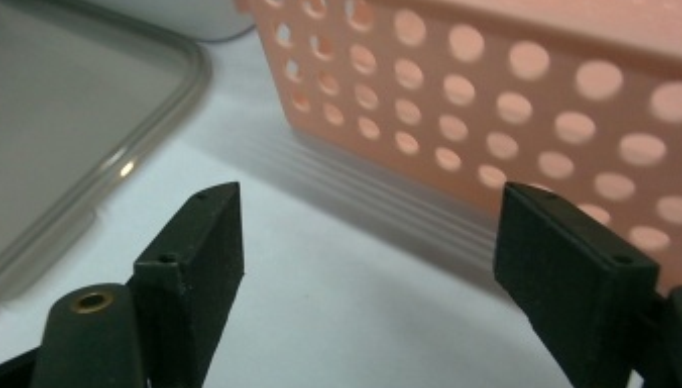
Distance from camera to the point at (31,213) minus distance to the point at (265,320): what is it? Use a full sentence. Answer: The point at (31,213) is farther from the camera than the point at (265,320) by 3.0 cm.
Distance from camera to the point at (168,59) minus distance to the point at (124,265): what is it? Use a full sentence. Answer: The point at (168,59) is farther from the camera than the point at (124,265) by 6.5 cm.
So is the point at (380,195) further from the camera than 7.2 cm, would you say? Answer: yes
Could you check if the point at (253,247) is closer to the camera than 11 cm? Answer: no
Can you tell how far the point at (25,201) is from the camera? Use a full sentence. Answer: The depth of the point at (25,201) is 17.7 cm.
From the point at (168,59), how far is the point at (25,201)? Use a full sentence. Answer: The real-world distance between the point at (168,59) and the point at (25,201) is approximately 9.5 cm.
